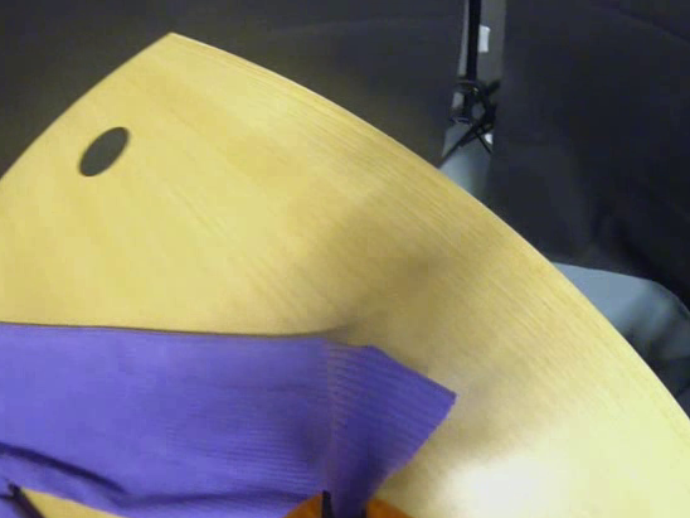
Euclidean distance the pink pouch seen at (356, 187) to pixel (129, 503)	not found
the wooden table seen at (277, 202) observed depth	22.7 cm
